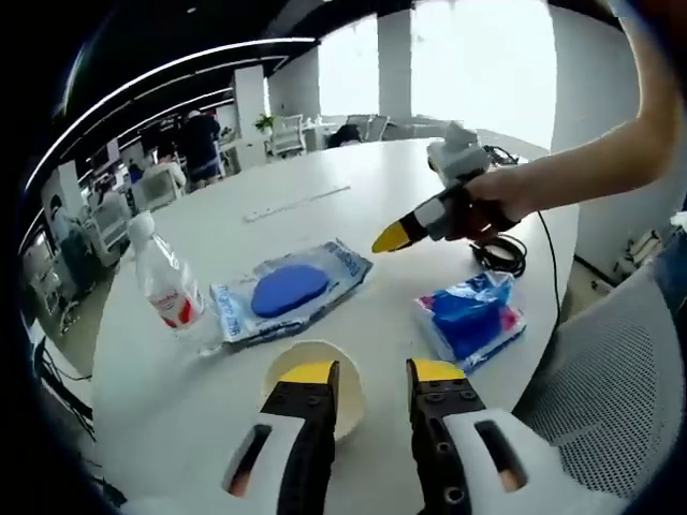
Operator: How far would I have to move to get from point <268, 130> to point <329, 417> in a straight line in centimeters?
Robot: 369.2
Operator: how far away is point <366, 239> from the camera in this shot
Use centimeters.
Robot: 39.8
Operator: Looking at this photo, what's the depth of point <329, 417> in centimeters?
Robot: 7.0
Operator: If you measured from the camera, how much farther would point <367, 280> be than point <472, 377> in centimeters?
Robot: 11.8
